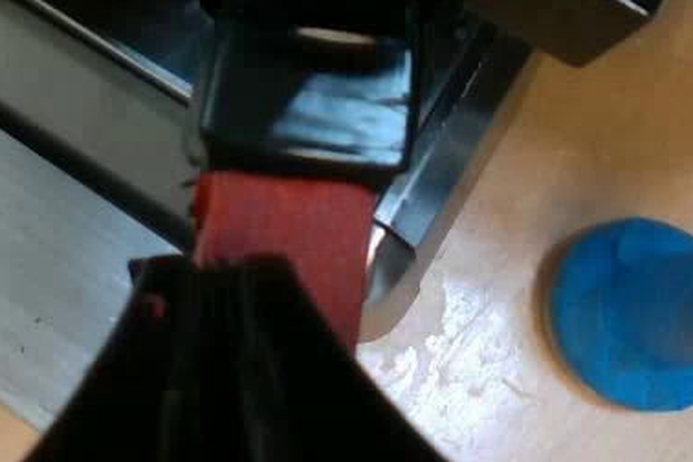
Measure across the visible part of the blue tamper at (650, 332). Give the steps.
Actual span: about 4.9 cm
Opposite edges: (650, 220), (650, 411)
Span in the image = 411 - 220 = 191 px
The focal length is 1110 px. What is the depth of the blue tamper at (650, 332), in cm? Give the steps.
Distance = focal length * actual span / span in the image = 1110 * 4.9 / 191 = 28.5 cm
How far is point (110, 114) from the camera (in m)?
0.259
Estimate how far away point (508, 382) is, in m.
0.300
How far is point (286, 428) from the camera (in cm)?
8.3
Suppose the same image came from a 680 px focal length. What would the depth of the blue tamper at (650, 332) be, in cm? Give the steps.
Distance = focal length * actual span / span in the image = 680 * 4.9 / 191 = 17.4 cm
